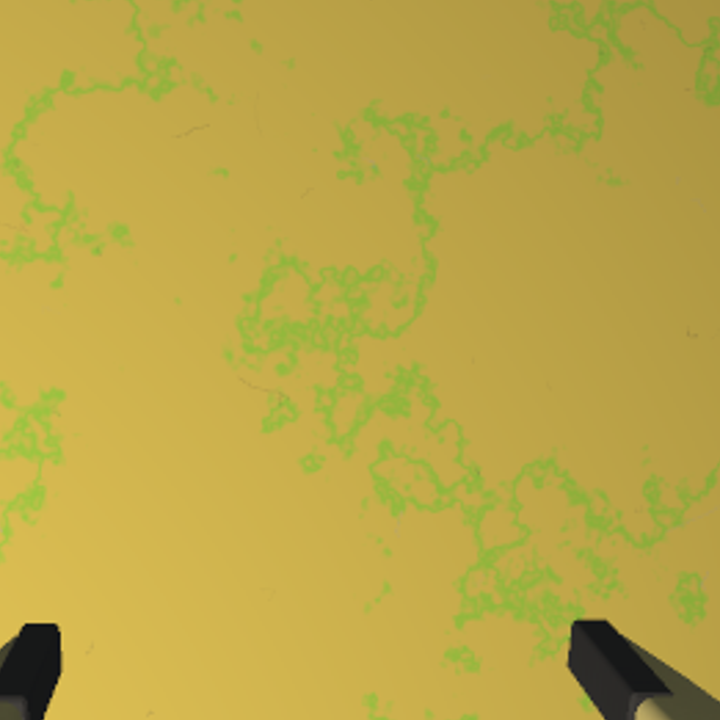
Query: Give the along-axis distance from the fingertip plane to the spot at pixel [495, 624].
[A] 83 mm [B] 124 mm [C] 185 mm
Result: A
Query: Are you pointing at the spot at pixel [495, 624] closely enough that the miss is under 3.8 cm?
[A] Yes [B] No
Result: B
